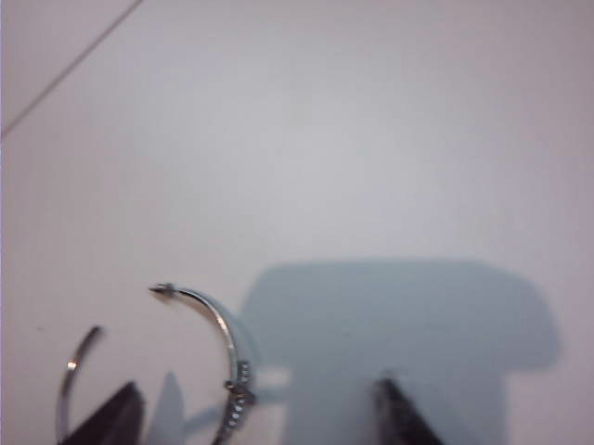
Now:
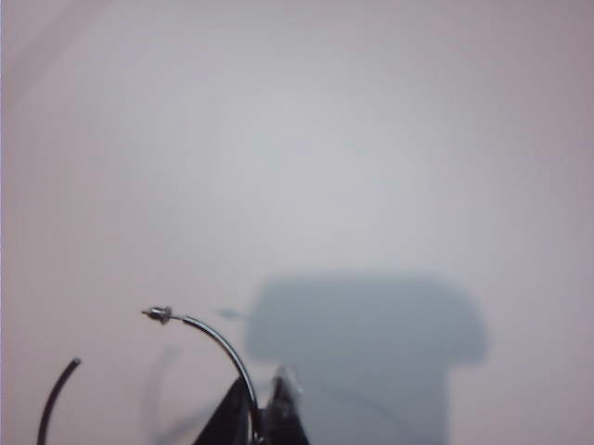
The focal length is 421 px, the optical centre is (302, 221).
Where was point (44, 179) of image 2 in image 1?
[100, 183]
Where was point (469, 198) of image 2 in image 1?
out of view
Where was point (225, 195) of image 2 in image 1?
[310, 192]
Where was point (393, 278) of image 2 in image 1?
[537, 288]
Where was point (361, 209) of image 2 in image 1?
[484, 201]
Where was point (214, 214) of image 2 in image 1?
[298, 215]
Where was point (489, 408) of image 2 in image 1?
out of view
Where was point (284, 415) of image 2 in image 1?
on the gripper
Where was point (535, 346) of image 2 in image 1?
out of view
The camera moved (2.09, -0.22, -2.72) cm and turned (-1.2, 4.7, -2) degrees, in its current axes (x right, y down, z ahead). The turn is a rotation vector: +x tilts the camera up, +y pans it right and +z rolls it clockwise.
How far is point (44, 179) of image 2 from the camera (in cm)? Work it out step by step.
In image 1: (100, 183)
Lens distortion: small
Without the rotation = (100, 183) rotated by (1.2, -4.7, 2) degrees = (57, 164)
Disparity in y = 164 - 179 = -15 px
Pixels from centre = 164 - 221 = -57 px
Depth = (focal length * move down - pixels from centre * move ahead) / disparity = (421 * (-0.22) - (-57) * (-2.72)) / (-15) = (-92.62 - 155.04) / (-15) = -247.66 / (-15) = 16.5 cm
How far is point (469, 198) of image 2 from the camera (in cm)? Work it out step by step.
In image 1: out of view, so can't triangulate
Depth: about 15.0 cm
